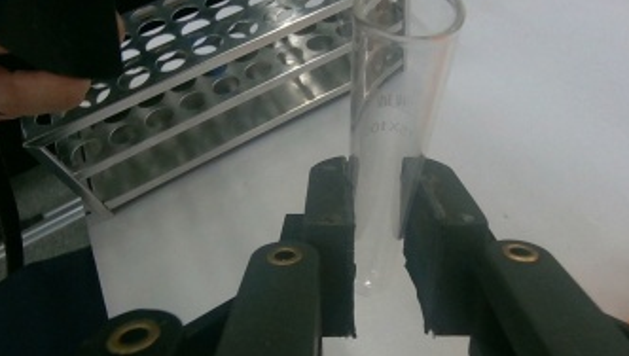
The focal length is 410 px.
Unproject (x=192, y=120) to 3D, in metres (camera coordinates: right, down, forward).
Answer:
(-0.075, -0.036, 0.263)

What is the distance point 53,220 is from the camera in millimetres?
1202

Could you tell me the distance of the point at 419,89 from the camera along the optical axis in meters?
0.064

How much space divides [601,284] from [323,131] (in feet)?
0.621

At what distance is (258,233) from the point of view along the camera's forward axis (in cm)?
24.7

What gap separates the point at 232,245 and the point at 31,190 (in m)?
1.304

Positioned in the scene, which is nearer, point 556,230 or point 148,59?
point 556,230

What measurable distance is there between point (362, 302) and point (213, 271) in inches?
3.45

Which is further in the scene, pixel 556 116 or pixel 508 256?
pixel 556 116

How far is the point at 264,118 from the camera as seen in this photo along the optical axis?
0.292 metres

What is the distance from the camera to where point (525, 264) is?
6.7 cm

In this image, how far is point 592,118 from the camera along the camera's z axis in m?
0.249

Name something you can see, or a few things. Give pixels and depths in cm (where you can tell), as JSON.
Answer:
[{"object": "clear glass test tube", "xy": [402, 112]}, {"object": "metal rack", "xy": [211, 84], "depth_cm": 28.1}]

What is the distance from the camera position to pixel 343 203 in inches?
3.27

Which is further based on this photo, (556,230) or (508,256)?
(556,230)

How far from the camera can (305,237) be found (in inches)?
3.08

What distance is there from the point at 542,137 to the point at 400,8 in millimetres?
223

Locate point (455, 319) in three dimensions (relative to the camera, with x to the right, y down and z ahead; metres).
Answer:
(0.028, 0.028, 0.080)
